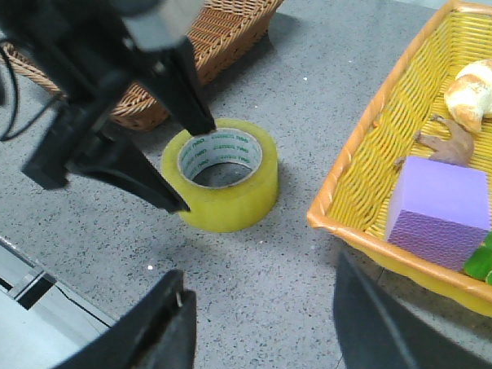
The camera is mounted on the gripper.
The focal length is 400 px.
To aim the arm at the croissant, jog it 22.9 centimeters to the right and 1.6 centimeters up.
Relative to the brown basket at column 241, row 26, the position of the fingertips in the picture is lower.
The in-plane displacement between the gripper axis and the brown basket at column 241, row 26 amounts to 2.2 centimeters to the left and 8.1 centimeters up.
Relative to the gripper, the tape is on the left.
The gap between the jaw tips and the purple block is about 21.2 centimeters.
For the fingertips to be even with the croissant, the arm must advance 32.5 centimeters.
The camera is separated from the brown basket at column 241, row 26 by 50.1 centimeters.
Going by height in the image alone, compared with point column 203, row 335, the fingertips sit higher.
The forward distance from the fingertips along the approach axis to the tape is 22.7 centimeters.
